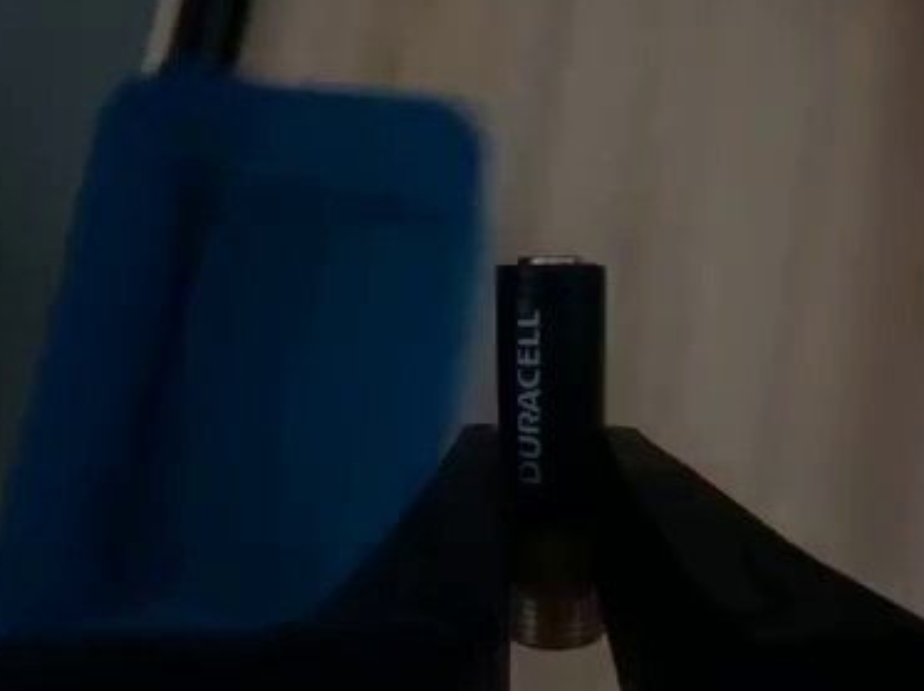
Along its longest axis, how long is the small battery? approx. 4.6 cm
What's the minimum gripper opening that fits around the small battery? approx. 1.2 cm
Tell me the distance between the camera and the small battery. approx. 9.4 cm
